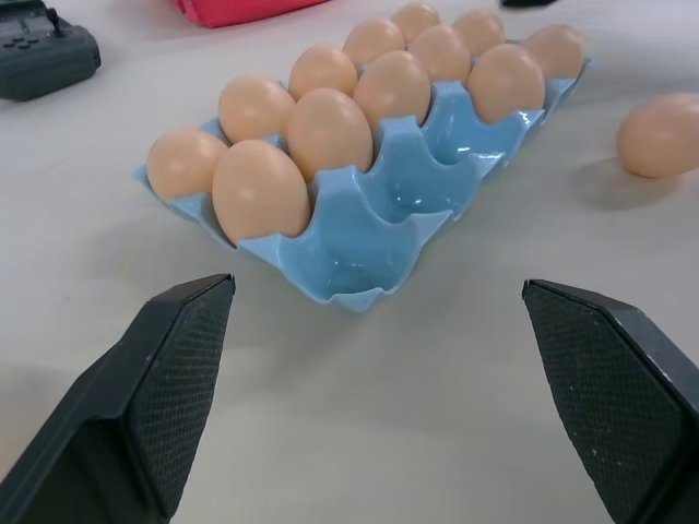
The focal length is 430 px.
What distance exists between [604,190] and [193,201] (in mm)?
198

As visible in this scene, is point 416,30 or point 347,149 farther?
point 416,30

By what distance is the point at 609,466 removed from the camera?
2.78 inches

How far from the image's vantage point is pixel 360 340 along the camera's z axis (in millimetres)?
172

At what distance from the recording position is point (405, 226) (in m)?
0.17

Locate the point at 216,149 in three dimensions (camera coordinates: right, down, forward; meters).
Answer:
(-0.059, -0.052, 0.192)

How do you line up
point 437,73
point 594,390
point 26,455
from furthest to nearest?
point 437,73 > point 594,390 > point 26,455

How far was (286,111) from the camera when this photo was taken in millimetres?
208

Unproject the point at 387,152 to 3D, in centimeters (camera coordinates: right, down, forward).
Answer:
(1.7, -5.1, 19.5)

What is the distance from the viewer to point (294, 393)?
152 millimetres

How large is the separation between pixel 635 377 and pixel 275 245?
0.399 ft

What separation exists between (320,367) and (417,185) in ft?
0.31

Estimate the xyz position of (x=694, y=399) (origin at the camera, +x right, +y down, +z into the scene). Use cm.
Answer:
(4.7, 1.8, 5.7)

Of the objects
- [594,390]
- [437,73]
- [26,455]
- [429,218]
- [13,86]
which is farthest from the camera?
[13,86]

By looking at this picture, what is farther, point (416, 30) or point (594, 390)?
point (416, 30)

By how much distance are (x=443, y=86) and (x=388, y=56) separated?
3.4 centimetres

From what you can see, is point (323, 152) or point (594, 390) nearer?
point (594, 390)

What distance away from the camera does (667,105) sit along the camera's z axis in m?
0.19

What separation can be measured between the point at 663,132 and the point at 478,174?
0.09 metres

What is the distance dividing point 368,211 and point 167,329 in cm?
12.1

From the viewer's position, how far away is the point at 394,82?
20.5 cm

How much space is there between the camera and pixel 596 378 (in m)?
0.07

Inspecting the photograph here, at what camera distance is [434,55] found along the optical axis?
0.762ft
